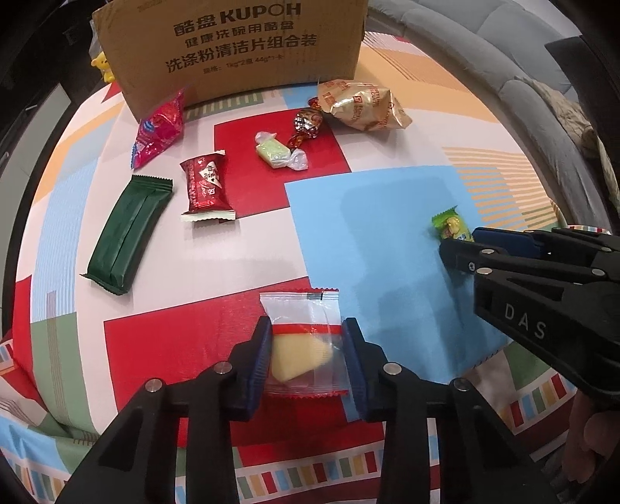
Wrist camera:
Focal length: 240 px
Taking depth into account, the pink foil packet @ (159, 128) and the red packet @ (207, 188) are 8.7 centimetres apart.
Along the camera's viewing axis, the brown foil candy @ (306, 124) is 15.6 centimetres out.
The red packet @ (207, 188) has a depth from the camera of 13.2 centimetres.
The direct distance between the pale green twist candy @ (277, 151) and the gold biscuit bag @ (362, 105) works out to 7.2 centimetres.
